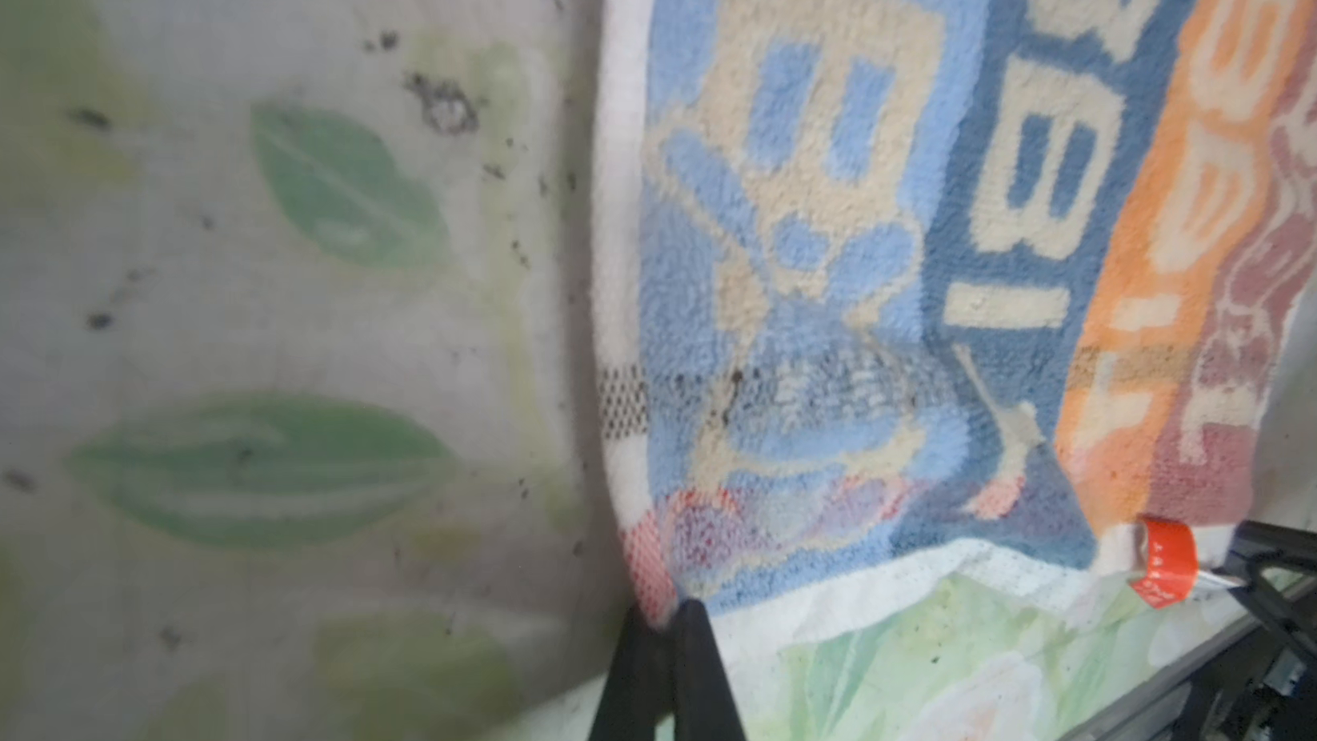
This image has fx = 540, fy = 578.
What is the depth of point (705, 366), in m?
0.086
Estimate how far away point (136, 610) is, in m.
0.063
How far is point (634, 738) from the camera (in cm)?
6.6
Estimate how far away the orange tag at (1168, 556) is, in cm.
17.6
